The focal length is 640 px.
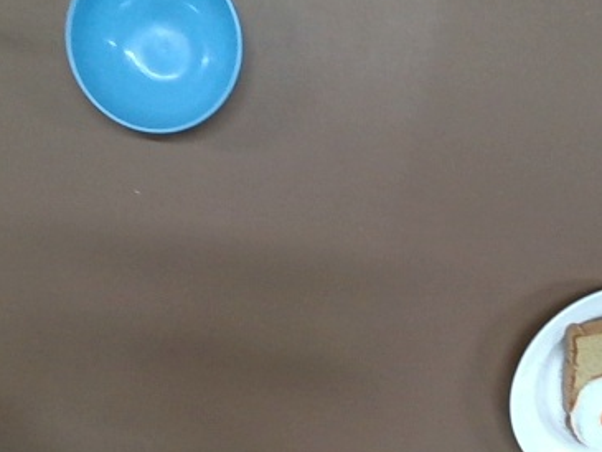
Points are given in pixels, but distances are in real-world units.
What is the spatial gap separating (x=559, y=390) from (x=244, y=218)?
14.46 inches

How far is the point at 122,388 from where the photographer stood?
2.024 feet

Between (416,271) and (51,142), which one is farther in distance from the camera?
(416,271)

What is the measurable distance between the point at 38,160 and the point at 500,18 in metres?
0.43

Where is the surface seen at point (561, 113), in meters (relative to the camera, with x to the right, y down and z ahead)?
(0.239, -0.102, 0.602)

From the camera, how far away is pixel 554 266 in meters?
0.63

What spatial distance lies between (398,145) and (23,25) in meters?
0.34

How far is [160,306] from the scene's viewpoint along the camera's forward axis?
605 millimetres

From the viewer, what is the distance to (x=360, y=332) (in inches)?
24.63

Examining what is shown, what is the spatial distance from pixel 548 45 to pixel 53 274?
1.627 ft

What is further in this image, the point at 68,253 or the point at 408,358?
the point at 408,358

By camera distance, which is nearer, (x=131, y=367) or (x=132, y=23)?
(x=132, y=23)

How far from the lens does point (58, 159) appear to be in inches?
22.60

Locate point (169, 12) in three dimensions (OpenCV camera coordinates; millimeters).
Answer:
(-109, -174, 544)

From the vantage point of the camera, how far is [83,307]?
0.60 meters

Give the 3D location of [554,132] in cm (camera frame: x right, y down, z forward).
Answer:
(23.5, -8.5, 60.5)

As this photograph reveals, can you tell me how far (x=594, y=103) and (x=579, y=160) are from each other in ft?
0.17

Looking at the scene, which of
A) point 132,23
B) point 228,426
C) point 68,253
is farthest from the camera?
point 228,426

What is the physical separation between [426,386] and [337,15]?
0.36 meters

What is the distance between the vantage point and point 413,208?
0.61 meters

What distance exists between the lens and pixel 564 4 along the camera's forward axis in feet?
1.92

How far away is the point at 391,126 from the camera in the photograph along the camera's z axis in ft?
1.94

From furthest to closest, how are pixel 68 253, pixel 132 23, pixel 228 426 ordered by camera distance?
pixel 228 426, pixel 68 253, pixel 132 23
